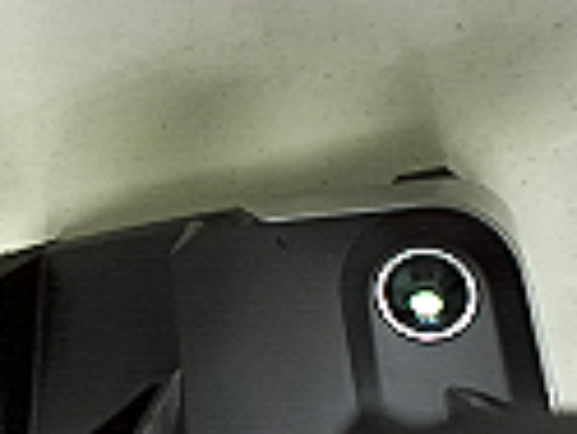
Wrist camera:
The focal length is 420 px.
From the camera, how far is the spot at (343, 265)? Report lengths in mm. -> 268 mm
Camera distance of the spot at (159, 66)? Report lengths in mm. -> 620 mm
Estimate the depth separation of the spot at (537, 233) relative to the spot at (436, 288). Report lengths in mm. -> 246 mm
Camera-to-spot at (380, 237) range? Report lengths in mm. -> 260 mm
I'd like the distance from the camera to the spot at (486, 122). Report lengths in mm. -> 504 mm
